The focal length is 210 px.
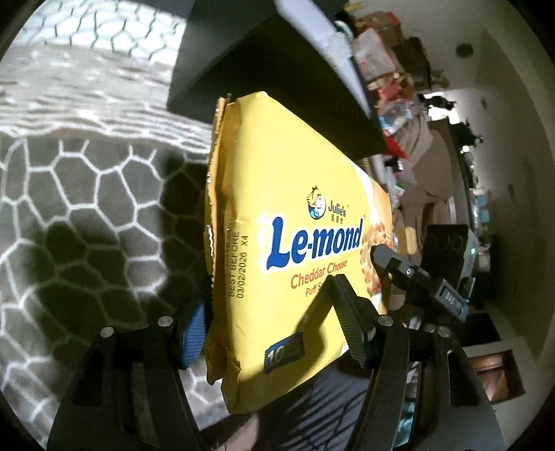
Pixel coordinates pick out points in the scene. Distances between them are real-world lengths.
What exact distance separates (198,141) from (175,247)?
0.091 metres

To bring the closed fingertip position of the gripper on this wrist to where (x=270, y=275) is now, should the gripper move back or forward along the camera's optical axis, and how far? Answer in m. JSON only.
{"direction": "back", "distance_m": 0.047}

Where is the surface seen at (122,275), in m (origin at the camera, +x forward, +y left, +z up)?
(0.108, 0.097, -0.032)

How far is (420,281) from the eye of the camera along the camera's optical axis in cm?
16.2

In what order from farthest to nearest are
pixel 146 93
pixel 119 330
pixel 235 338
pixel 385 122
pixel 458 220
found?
1. pixel 458 220
2. pixel 385 122
3. pixel 146 93
4. pixel 119 330
5. pixel 235 338

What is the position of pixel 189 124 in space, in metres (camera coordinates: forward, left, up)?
(0.161, 0.074, 0.087)

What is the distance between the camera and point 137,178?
0.124 meters

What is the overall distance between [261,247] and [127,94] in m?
0.158

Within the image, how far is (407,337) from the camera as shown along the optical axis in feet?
0.200

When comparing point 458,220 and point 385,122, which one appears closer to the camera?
point 385,122

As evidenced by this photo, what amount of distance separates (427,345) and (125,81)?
249 mm

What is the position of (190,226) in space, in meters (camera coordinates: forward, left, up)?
(0.155, 0.064, -0.001)

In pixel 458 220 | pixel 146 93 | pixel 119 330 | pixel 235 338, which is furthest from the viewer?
pixel 458 220

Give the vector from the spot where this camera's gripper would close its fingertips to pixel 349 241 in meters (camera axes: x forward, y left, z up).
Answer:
(0.011, -0.051, 0.023)

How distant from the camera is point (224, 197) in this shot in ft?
0.263

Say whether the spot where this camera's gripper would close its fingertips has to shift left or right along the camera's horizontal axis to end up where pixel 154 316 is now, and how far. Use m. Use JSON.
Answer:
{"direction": "left", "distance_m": 0.082}

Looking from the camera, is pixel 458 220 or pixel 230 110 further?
pixel 458 220

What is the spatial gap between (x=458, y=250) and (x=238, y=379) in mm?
270

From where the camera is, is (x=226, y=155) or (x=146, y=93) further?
(x=146, y=93)

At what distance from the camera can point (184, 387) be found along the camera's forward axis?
12.2cm

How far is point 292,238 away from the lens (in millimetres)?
93

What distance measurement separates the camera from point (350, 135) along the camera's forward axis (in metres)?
0.229

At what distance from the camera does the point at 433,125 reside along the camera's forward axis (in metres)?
1.359

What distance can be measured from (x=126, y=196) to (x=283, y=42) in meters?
0.138

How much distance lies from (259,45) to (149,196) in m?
0.122

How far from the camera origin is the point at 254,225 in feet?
0.254

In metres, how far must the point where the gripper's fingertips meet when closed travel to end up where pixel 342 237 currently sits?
0.050
